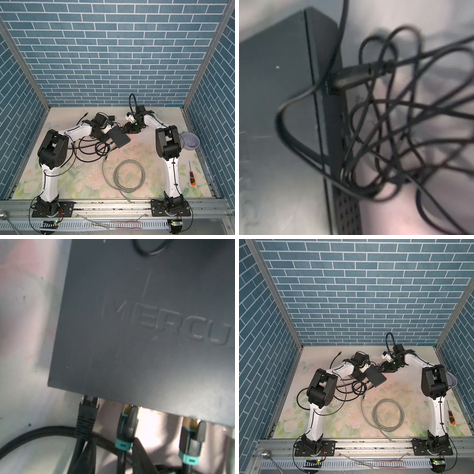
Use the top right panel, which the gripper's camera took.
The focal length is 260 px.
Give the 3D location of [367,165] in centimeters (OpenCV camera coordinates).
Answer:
(0.4, 2.2, 12.6)

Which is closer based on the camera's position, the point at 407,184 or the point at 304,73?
the point at 304,73

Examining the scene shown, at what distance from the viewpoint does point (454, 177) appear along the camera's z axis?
0.11 meters

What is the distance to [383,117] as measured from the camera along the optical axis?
11.6cm

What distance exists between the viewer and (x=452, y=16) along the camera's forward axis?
115 millimetres

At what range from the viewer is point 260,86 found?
10.2 cm

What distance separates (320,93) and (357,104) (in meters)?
0.03

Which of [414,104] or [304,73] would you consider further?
[414,104]

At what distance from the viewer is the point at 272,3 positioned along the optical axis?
0.15m

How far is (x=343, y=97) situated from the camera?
0.389 feet

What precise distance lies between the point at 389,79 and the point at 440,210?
0.06 m

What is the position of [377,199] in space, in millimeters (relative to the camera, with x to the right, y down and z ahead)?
(9, 36, 123)

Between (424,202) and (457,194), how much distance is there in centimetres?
1.3

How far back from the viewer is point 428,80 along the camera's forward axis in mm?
118

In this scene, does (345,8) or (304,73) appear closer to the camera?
(304,73)

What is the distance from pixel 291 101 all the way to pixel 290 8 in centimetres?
6.8

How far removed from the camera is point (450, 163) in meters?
0.11

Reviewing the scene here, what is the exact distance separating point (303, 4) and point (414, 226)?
0.11 metres

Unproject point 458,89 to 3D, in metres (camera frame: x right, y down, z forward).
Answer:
(0.036, -0.009, 0.114)

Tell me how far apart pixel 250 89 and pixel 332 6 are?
2.27 inches

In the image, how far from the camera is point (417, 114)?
11.8 centimetres
